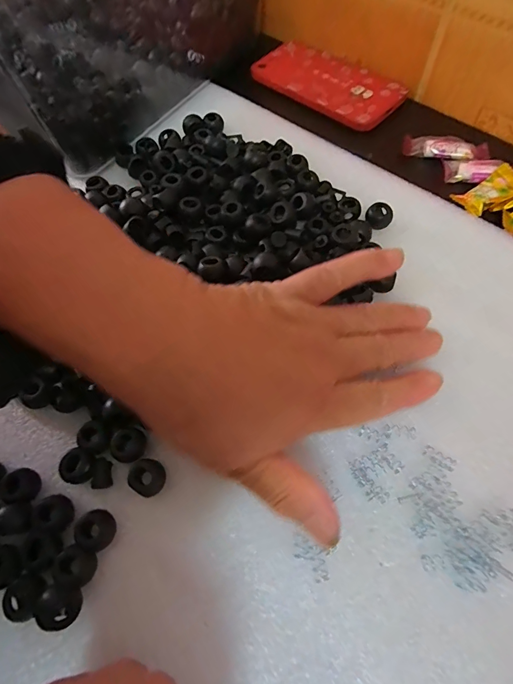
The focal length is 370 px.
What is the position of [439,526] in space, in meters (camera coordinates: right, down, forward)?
(0.086, 0.087, 0.175)

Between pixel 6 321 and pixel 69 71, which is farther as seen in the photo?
pixel 69 71

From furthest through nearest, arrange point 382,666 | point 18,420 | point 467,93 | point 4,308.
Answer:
point 467,93
point 18,420
point 382,666
point 4,308

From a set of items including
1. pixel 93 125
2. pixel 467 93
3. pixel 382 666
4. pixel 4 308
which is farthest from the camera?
pixel 467 93

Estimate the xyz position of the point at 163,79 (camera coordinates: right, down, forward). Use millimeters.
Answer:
(-80, -227, 322)

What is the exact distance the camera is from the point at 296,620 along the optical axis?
0.164 m

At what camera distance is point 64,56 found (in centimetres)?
31.2

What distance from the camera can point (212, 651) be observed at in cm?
16.0

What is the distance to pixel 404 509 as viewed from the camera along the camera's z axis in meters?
0.180

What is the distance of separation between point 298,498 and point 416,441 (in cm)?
7.5

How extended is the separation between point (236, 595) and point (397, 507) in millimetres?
86

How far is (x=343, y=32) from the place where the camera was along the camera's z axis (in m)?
0.346

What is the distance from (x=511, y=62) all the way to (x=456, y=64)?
40mm

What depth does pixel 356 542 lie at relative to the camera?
0.579ft

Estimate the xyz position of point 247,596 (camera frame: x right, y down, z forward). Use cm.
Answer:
(-0.4, 11.6, 16.9)

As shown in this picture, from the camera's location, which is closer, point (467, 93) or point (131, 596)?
point (131, 596)

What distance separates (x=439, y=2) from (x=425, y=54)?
0.035 m

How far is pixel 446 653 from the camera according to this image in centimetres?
15.6

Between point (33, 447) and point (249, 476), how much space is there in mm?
130

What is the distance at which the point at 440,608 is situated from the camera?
6.41 inches

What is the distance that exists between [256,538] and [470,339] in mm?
161

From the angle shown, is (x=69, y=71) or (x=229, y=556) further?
(x=69, y=71)

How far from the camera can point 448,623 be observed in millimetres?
161
